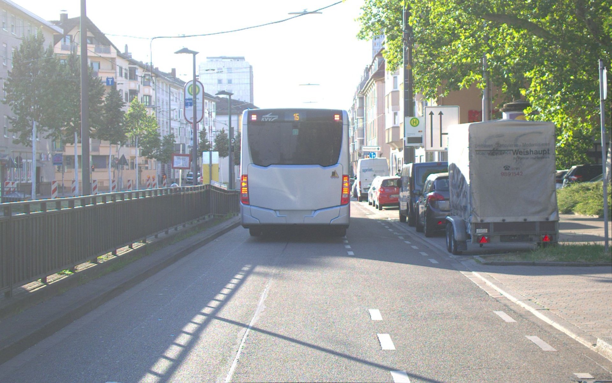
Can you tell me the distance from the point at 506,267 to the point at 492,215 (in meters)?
1.90

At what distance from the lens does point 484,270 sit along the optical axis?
1778cm

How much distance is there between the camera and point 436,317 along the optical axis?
12024mm

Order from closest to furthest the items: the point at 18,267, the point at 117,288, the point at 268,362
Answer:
the point at 268,362, the point at 18,267, the point at 117,288

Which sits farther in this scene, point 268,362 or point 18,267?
point 18,267

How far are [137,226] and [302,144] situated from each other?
7473mm

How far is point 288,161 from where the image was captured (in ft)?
80.6

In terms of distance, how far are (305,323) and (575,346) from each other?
2.80m

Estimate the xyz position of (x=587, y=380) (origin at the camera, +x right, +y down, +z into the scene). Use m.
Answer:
(2.14, 1.44, 8.24)

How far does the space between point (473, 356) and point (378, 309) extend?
3406 mm

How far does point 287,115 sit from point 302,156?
0.96 metres

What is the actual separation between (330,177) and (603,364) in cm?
1572

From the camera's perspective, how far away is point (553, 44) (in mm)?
36807

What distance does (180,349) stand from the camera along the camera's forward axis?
9.69m

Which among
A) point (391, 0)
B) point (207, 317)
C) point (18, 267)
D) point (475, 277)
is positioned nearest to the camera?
point (18, 267)

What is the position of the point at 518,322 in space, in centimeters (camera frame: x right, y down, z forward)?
(229, 143, 1166)

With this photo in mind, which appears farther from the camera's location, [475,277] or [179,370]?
[475,277]

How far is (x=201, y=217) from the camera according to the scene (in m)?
26.6

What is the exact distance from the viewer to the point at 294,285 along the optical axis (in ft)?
50.3

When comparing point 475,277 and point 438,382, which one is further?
point 475,277

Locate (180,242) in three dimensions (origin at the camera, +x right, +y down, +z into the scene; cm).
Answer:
(-246, 108, 2184)

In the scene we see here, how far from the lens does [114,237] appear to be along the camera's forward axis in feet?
52.0

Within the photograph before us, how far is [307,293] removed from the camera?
14.4m
